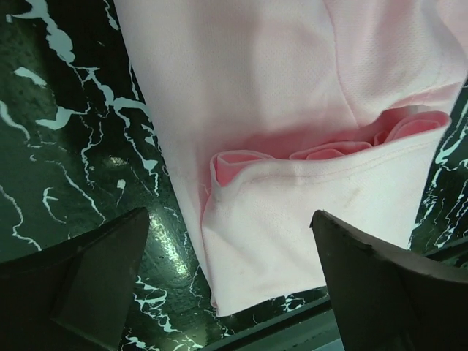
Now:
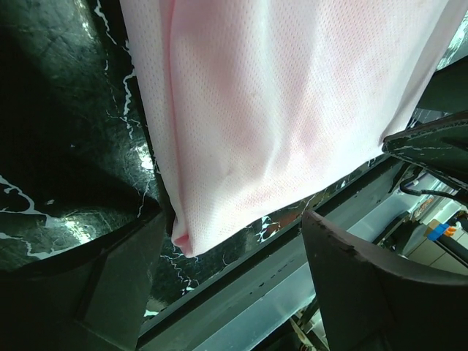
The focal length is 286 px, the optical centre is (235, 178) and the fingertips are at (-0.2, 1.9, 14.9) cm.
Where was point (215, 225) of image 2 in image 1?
[234, 299]
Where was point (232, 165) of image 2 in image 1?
[243, 269]
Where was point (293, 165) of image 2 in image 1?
[290, 271]
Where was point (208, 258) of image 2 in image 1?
[240, 317]
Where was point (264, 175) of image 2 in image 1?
[268, 275]
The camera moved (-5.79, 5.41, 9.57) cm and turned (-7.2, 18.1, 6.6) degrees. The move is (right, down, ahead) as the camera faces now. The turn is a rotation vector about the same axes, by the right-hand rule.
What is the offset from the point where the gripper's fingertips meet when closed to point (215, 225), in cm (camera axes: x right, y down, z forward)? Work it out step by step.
In image 1: (234, 299)
Lens distortion: small
Without the rotation = (234, 299) rotated by (7.2, -18.1, -6.6) degrees = (155, 267)
Disparity in x = 155 - 215 = -60 px
Pixels from centre = 155 - 235 = -80 px
Depth = (focal length * move right - pixels from centre * move ahead) / disparity = (286 * (-5.79) - (-80) * 9.57) / (-60) = (-1655.94 - (-765.6)) / (-60) = -890.34 / (-60) = 14.8 cm
Right of the camera = (x - centre x) * depth / focal length = (215 - 235) * 14.8 / 286 = -1.0 cm
Down from the camera = (y - centre y) * depth / focal length = (225 - 178) * 14.8 / 286 = 2.4 cm
From the fingertips = (right, down, depth) - fingertips = (-1.0, 2.4, 14.8) - (-0.2, 1.9, 14.9) = (-0.8, 0.5, -0.1) cm
Would the fingertips close on that exact spot? yes
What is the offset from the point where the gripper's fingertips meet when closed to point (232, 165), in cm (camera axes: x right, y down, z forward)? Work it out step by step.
In image 1: (243, 269)
Lens distortion: small
Without the rotation = (243, 269) rotated by (7.2, -18.1, -6.6) degrees = (160, 237)
Disparity in x = 160 - 232 = -72 px
Pixels from centre = 160 - 235 = -75 px
Depth = (focal length * move right - pixels from centre * move ahead) / disparity = (286 * (-5.79) - (-75) * 9.57) / (-72) = (-1655.94 - (-717.75)) / (-72) = -938.19 / (-72) = 13.0 cm
Right of the camera = (x - centre x) * depth / focal length = (232 - 235) * 13.0 / 286 = -0.1 cm
Down from the camera = (y - centre y) * depth / focal length = (165 - 178) * 13.0 / 286 = -0.6 cm
From the fingertips = (right, down, depth) - fingertips = (-0.1, -0.6, 13.0) - (-0.2, 1.9, 14.9) = (0.1, -2.5, -1.9) cm
Would the fingertips close on that exact spot? no
